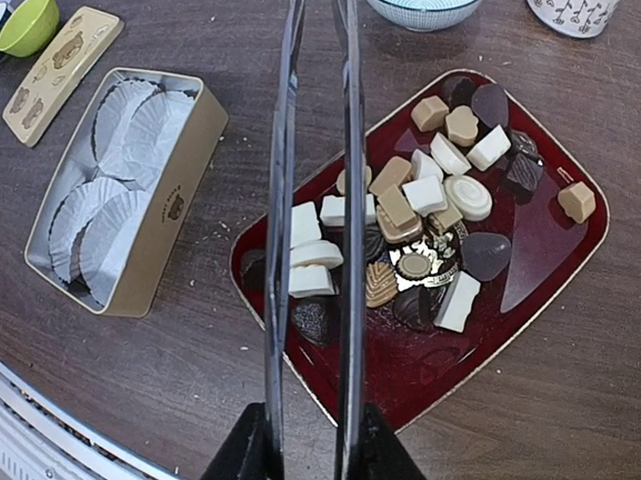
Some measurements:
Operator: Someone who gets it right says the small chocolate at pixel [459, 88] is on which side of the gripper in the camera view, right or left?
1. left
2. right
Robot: 2.
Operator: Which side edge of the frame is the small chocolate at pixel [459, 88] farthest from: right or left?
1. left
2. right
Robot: 1.
